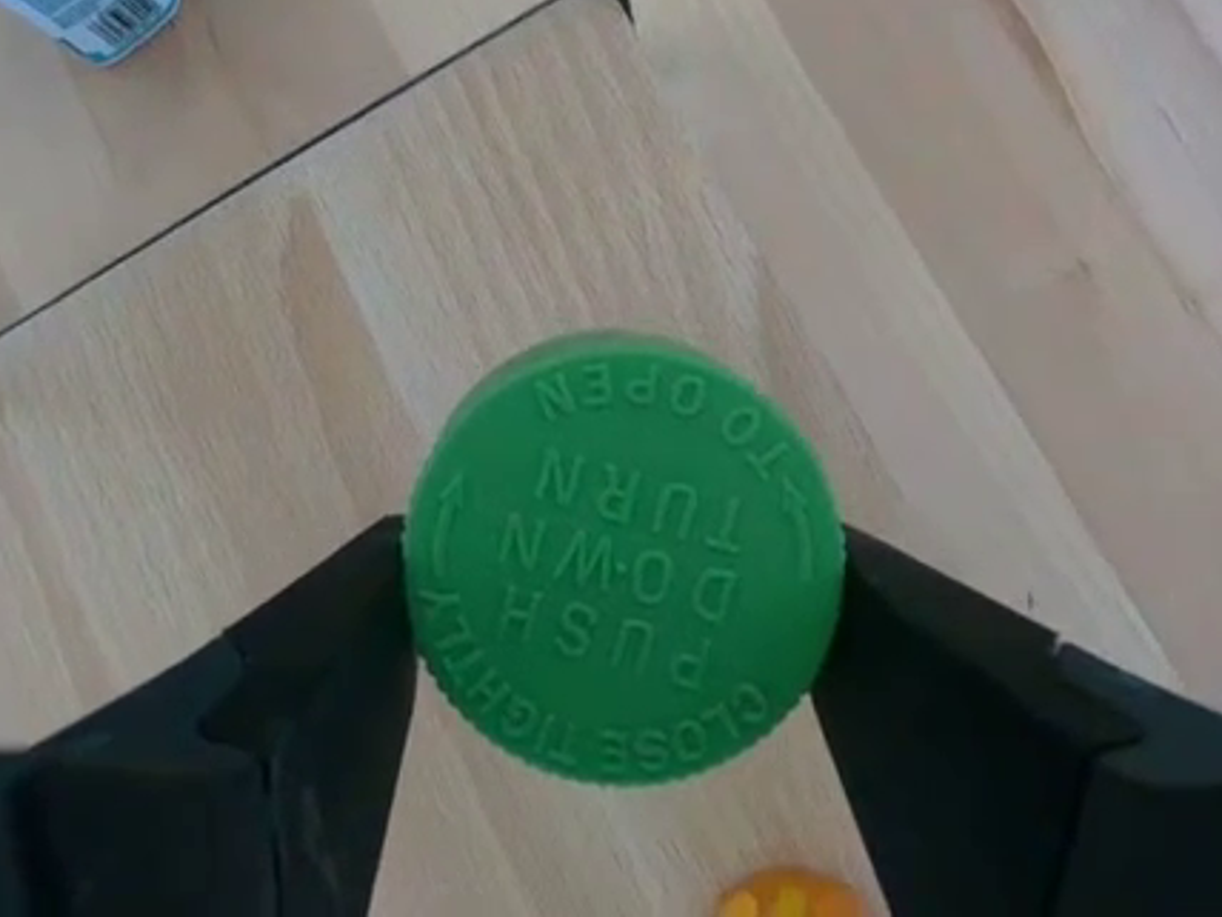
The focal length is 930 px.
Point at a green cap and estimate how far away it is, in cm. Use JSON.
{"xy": [623, 529], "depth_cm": 8.9}
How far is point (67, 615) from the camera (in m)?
0.225
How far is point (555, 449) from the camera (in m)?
0.090
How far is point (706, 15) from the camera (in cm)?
25.3
